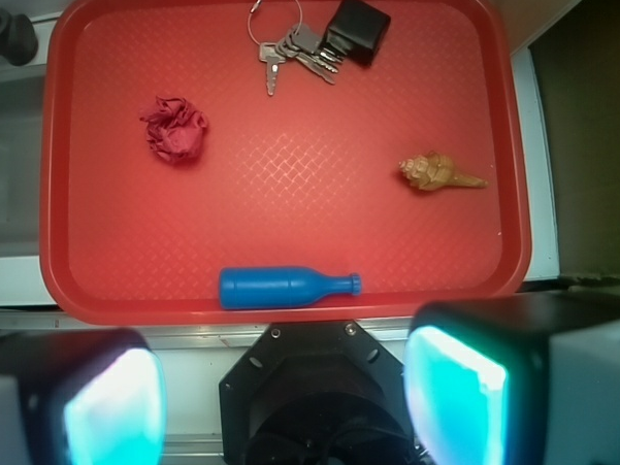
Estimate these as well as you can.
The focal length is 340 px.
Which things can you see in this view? I can see a tray holding a bunch of keys with a black fob, a crumpled piece of material, a seashell and a bottle.
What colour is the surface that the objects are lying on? Red, or orange-red
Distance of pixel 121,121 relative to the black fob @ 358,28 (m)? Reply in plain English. The black fob @ 358,28 and pixel 121,121 are 0.220 metres apart.
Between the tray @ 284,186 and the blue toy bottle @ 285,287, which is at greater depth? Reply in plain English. From the camera's viewpoint, the farther of the tray @ 284,186 and the blue toy bottle @ 285,287 is the tray.
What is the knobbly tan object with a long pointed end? It is a spiral seashell.
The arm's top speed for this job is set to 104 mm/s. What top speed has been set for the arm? The arm's top speed is set to 104 mm/s.
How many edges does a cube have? A cube has 12 edges.
